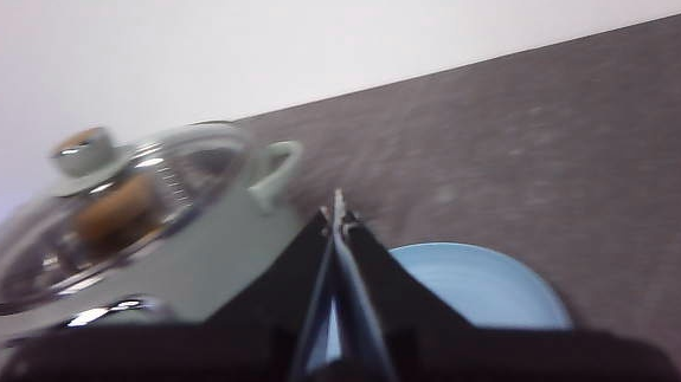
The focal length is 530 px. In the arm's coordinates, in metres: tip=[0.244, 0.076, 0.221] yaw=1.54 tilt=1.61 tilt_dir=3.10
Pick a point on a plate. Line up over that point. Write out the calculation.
Plate: pixel (467, 286)
Spot straight below the gripper: below the picture
Error right in the picture ≈ 0.036 m
Error up in the picture ≈ 0.205 m
Picture right, in the arm's axes = (cos(yaw), sin(yaw)) = (cos(1.54), sin(1.54)) = (0.031, 1.000)
Picture up, in the arm's axes = (-sin(yaw), cos(yaw)) = (-1.000, 0.031)
Move = error right · picture right + error up · picture up = 0.036 · (0.031, 1.000) + 0.205 · (-1.000, 0.031) = (-0.204, 0.042) m
New position = tip + move = (0.244, 0.076) + (-0.204, 0.042) = (0.040, 0.118) m
Distance to move = √((-0.204)² + 0.042²) = 0.208 m
Lined up already (within 0.02 m)? 0.208 ≥ 0.02, so no
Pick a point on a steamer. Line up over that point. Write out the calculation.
Steamer: pixel (184, 252)
Spot straight below the gripper: below the picture
Error right in the picture ≈ -0.132 m
Error up in the picture ≈ 0.180 m
Picture right, in the arm's axes = (cos(yaw), sin(yaw)) = (cos(1.54), sin(1.54)) = (0.031, 1.000)
Picture up, in the arm's axes = (-sin(yaw), cos(yaw)) = (-1.000, 0.031)
Move = error right · picture right + error up · picture up = -0.132 · (0.031, 1.000) + 0.180 · (-1.000, 0.031) = (-0.184, -0.126) m
New position = tip + move = (0.244, 0.076) + (-0.184, -0.126) = (0.060, -0.050) m
Distance to move = √((-0.184)² + (-0.126)²) = 0.223 m
Lined up already (within 0.02 m)? 0.223 ≥ 0.02, so no
